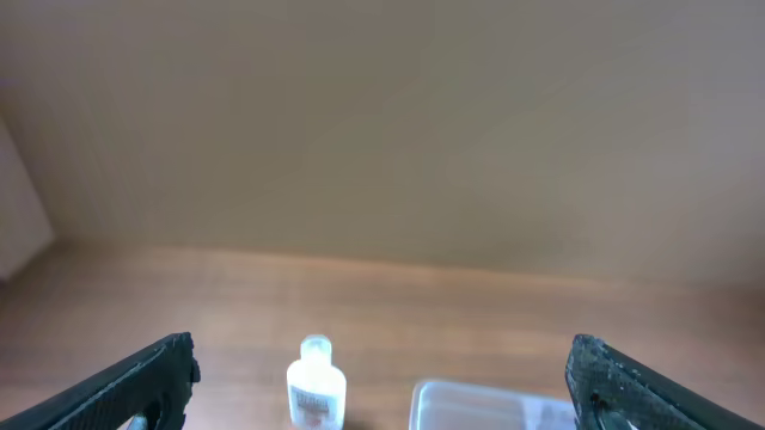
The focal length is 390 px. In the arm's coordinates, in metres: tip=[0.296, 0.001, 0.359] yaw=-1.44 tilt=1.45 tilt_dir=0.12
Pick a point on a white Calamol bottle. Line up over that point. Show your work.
White Calamol bottle: at (317, 384)
Spot straight below the gripper: below the image
Offset right in the image ≈ -0.041 m
Offset up in the image ≈ 0.168 m
Image right, in the arm's axes = (cos(yaw), sin(yaw)) = (cos(-1.44), sin(-1.44)) = (0.130, -0.991)
Image up, in the arm's axes = (-sin(yaw), cos(yaw)) = (0.991, 0.130)
Move = offset right * image right + offset up * image up = -0.041 * (0.130, -0.991) + 0.168 * (0.991, 0.130) = (0.161, 0.062) m
Goal = tip + move = (0.296, 0.001) + (0.161, 0.062) = (0.457, 0.063) m
Distance to move = sqrt(0.161^2 + 0.062^2) = 0.173 m
Lined up already (within 0.02 m)? 0.173 >= 0.02, so no
